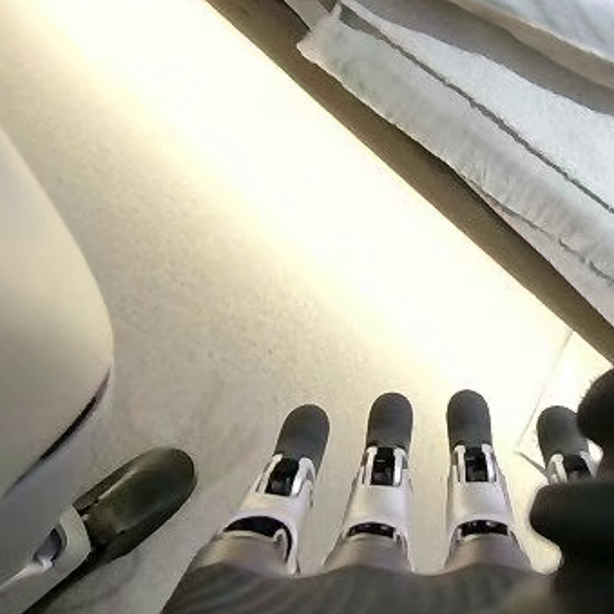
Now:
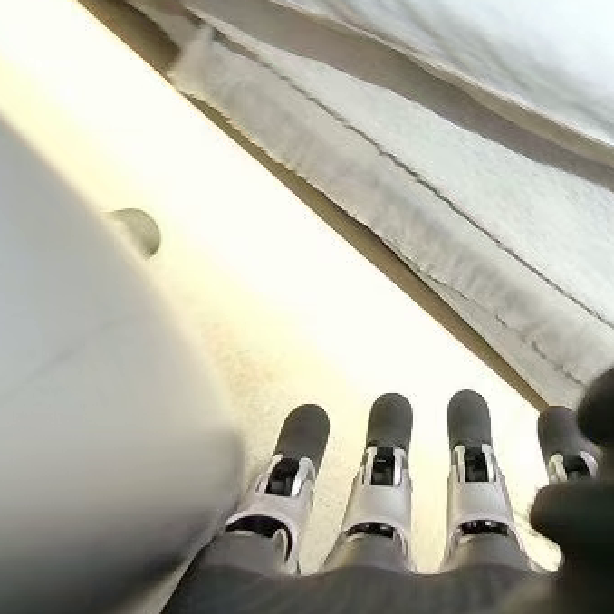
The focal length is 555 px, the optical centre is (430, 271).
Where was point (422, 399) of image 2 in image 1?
[475, 349]
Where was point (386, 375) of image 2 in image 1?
[443, 327]
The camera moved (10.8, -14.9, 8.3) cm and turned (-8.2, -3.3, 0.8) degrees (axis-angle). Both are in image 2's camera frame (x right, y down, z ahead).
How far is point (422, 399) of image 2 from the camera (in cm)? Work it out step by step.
Match in image 1: (475, 349)
Lens distortion: small
Corrected for the turn = (475, 349) rotated by (8.2, 3.3, -0.8) degrees = (507, 268)
Parallax in y = 268 - 399 = -131 px
Pixels from centre = 268 - 271 = -3 px
Depth = (focal length · move down - pixels from centre · move ahead) / parallax = (555 · (-14.9) - (-3) · 8.3) / (-131) = (-8269.5 - (-24.9)) / (-131) = -8244.6 / (-131) = 62.9 cm
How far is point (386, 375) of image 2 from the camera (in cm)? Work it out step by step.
Match in image 1: (443, 327)
Lens distortion: small
Corrected for the turn = (443, 327) rotated by (8.2, 3.3, -0.8) degrees = (475, 247)
Parallax in y = 247 - 375 = -128 px
Pixels from centre = 247 - 271 = -24 px
Depth = (focal length · move down - pixels from centre · move ahead) / parallax = (555 · (-14.9) - (-24) · 8.3) / (-128) = (-8269.5 - (-199.2)) / (-128) = -8070.3 / (-128) = 63.0 cm
